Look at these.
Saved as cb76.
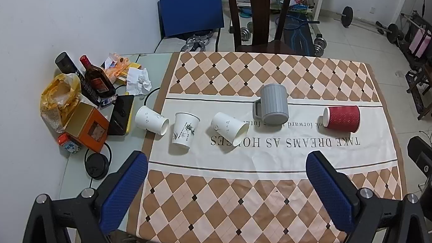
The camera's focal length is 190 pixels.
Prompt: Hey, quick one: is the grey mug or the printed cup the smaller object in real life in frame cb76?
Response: The printed cup.

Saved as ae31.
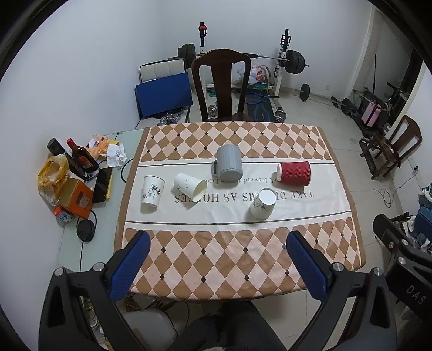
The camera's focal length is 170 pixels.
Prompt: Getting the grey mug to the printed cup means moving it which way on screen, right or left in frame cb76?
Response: Left.

